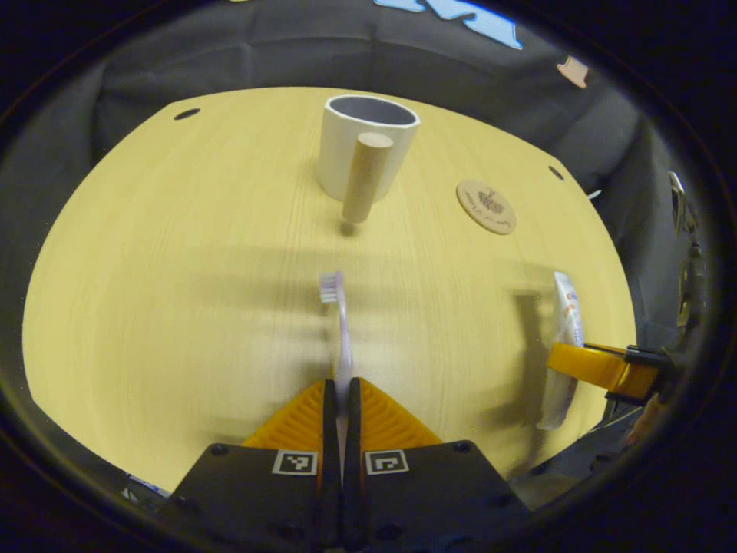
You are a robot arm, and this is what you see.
**What is the depth value of the wooden desktop at <166, 292>?**
~15 centimeters.

**Give me the range from the camera to the wooden peg handle at <366, 186>.**
~15 centimeters.

**Checking: how far is the round cork coaster at <486, 207> from my camera right now?**
~28 centimeters.

**How far is the spot at <216, 318> from where the picture was taken?**
~16 centimeters.

